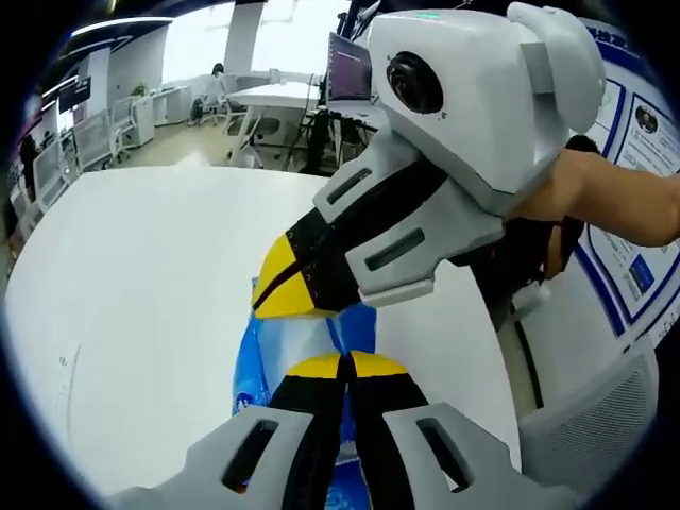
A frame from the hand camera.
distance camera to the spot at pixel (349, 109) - 0.547 meters
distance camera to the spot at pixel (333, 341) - 0.120 meters
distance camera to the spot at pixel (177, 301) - 0.197 meters
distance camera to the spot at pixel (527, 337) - 1.155 meters
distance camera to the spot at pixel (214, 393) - 0.147 meters
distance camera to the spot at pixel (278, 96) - 1.367 meters
